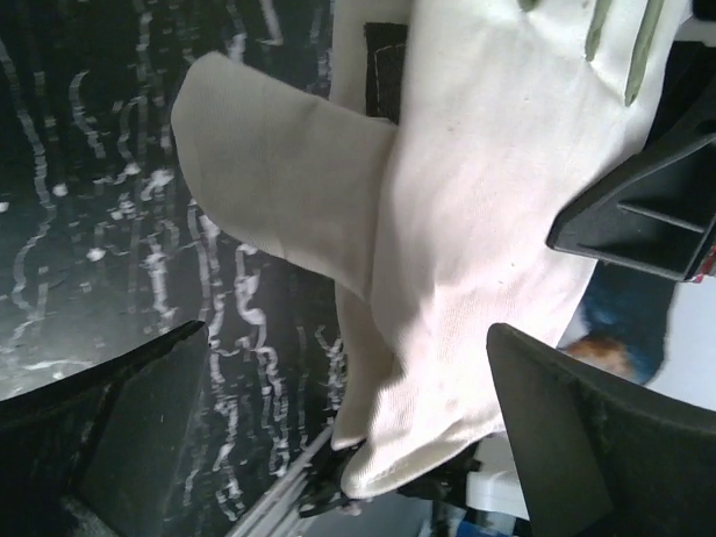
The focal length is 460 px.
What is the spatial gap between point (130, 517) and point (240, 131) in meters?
0.10

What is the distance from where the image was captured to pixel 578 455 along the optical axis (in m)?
0.09

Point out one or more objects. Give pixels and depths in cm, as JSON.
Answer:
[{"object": "glove", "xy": [485, 202], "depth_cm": 15.3}]

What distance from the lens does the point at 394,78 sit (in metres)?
0.14

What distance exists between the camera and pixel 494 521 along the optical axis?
3.311 ft

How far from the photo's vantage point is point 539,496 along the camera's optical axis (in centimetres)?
10.9

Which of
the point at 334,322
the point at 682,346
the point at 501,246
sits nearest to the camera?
the point at 501,246

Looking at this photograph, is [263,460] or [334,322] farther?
[334,322]

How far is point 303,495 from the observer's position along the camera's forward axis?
1.520ft

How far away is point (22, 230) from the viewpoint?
0.20 metres

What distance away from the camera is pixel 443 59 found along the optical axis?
5.00 inches

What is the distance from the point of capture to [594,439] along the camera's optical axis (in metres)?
0.09

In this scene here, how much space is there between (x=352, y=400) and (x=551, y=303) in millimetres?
96

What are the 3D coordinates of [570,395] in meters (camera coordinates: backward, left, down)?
(-0.095, -0.044, 0.026)

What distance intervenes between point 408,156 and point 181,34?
197mm

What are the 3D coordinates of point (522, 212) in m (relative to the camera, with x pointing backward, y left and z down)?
(-0.165, -0.059, -0.020)

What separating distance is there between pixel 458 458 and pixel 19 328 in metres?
0.39

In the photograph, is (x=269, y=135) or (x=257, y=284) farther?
(x=257, y=284)
